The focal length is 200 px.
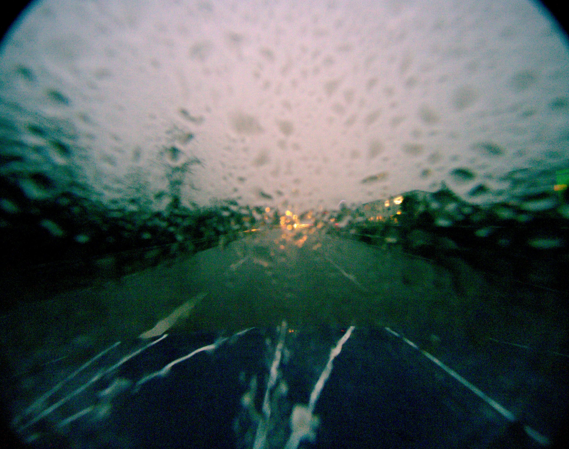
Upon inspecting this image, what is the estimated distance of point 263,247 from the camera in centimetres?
1473

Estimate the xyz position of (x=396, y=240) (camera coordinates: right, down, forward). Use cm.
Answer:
(642, 78, 1161)

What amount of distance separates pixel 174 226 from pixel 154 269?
19.7 m

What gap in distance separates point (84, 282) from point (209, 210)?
54.8 metres

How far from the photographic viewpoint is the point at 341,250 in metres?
12.0

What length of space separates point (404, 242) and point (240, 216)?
57489mm

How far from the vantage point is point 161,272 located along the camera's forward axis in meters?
7.81

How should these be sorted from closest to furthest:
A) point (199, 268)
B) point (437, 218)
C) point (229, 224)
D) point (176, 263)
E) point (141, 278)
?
point (141, 278) < point (199, 268) < point (176, 263) < point (437, 218) < point (229, 224)

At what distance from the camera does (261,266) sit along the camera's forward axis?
802 centimetres

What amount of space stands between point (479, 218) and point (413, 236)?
18.7m

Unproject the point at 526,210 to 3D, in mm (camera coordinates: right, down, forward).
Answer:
(21338, -1426, 17669)

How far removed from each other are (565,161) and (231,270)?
2694 inches

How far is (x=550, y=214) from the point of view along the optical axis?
621 inches

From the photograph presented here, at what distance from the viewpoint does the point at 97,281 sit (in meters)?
7.04

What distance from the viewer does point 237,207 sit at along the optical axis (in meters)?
61.1

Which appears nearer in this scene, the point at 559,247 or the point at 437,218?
the point at 559,247

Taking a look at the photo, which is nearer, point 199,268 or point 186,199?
point 199,268

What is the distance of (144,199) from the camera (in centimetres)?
6003

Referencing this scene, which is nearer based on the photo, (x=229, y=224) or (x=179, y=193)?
(x=179, y=193)

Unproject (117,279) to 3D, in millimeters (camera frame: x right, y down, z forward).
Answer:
(-5910, 1874, 7037)

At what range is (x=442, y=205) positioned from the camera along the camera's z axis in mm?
61476

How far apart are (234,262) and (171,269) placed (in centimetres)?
251

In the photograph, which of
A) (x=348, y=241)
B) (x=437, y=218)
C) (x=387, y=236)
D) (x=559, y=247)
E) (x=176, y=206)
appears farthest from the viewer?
(x=437, y=218)
